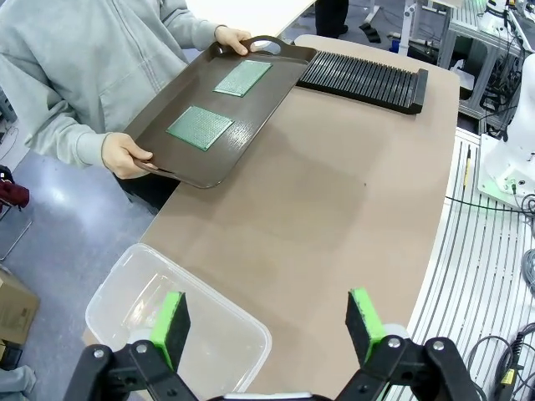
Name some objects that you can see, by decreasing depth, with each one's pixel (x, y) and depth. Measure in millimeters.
- black slotted rack: [379, 84]; 773 mm
- clear plastic container: [226, 347]; 515 mm

